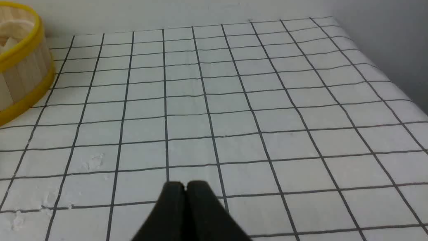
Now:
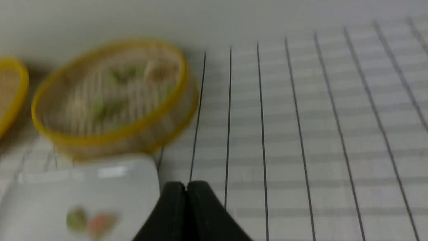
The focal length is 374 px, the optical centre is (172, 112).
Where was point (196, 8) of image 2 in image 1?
out of view
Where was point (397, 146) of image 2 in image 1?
[270, 123]
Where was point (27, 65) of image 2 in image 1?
out of view
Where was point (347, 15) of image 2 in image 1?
[224, 16]
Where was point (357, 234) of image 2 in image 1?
hidden
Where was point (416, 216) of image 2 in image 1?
[292, 191]
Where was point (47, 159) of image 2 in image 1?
out of view
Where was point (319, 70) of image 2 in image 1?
[193, 59]
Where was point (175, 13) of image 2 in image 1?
out of view
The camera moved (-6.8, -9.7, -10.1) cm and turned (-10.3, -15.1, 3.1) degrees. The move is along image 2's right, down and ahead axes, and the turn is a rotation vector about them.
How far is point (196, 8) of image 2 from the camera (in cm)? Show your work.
Same point in image 1: out of view, so can't triangulate
Depth ~ 63.2 cm
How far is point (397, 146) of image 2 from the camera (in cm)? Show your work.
Same point in image 1: (270, 123)
Lens distortion: small
Without the rotation = (270, 123) rotated by (10.3, 15.1, -3.1) degrees = (387, 43)
Shift in y = 43 - 146 = -103 px
Pixels from centre = 43 - 112 = -69 px
Depth = (focal length * move down - pixels from centre * move ahead) / shift = (374 * (-9.7) - (-69) * (-10.1)) / (-103) = (-3627.8 - 696.9) / (-103) = -4324.7 / (-103) = 42.0 cm
